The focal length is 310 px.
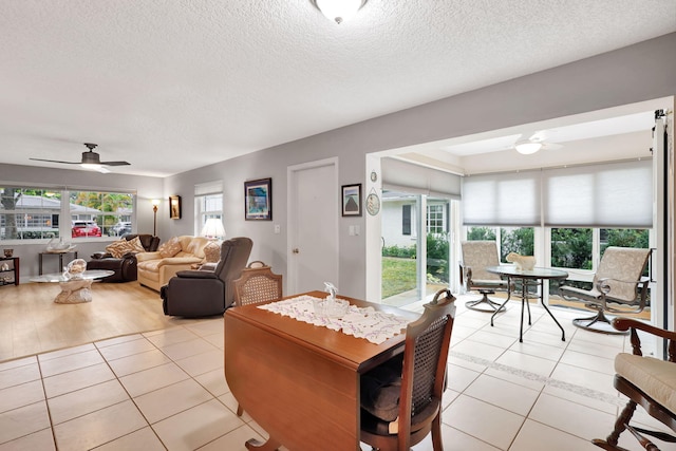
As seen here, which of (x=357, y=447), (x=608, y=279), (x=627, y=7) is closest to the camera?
(x=357, y=447)

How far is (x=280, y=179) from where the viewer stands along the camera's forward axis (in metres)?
4.58

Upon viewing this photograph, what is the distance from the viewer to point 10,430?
1.87 metres

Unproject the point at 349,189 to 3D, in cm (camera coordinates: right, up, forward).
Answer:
(13, 42, 364)

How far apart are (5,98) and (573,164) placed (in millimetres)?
6533

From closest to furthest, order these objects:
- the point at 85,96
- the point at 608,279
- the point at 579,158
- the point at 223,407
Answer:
1. the point at 223,407
2. the point at 85,96
3. the point at 608,279
4. the point at 579,158

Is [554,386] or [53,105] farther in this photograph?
[53,105]

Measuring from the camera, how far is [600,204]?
4.20 metres

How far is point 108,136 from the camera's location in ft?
13.8

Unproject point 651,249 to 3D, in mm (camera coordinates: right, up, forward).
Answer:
(3507, -272, 3520)

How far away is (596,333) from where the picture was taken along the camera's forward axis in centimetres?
356

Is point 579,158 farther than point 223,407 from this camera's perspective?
Yes

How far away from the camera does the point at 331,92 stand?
277 cm

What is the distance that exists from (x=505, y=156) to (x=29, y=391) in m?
6.13

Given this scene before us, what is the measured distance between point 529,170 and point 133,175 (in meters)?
8.30

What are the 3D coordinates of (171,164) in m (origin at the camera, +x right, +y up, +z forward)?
(-3.27, 1.20, 6.18)

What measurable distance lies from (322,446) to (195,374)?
1.71m

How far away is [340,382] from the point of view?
1.23 metres

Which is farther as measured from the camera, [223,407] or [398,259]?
[398,259]

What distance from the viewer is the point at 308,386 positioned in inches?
53.7

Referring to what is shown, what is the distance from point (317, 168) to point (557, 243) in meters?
3.75

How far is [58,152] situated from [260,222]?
11.5 ft

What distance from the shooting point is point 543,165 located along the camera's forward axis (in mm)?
4684
